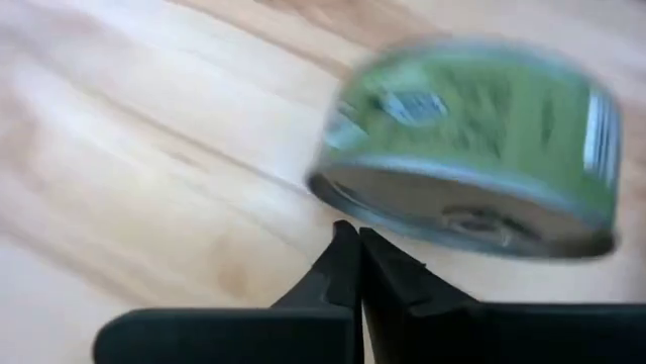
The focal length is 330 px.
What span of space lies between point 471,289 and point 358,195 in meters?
0.07

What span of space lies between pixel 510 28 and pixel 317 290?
174 millimetres

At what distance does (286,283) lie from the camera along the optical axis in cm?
14.1

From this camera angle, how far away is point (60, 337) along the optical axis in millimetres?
134

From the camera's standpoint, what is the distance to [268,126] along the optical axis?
156 millimetres

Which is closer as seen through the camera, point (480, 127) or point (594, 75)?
point (480, 127)

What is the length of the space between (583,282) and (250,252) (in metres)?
0.15

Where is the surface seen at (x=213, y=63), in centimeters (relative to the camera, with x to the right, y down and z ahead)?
(-5.7, -5.9, 16.2)

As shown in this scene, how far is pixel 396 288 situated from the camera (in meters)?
0.07

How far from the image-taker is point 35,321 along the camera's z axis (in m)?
0.14

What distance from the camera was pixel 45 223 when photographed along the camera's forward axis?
14.4 centimetres

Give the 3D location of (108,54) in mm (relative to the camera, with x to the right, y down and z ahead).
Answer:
(-109, -64, 162)

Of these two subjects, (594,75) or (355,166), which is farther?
(594,75)

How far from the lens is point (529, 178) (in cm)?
7.8

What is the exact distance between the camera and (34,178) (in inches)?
5.82

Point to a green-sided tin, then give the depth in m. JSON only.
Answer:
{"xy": [474, 142], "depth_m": 0.080}

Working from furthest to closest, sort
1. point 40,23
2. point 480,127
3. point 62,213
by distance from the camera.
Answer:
point 40,23 > point 62,213 > point 480,127

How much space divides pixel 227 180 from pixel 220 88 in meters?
0.05
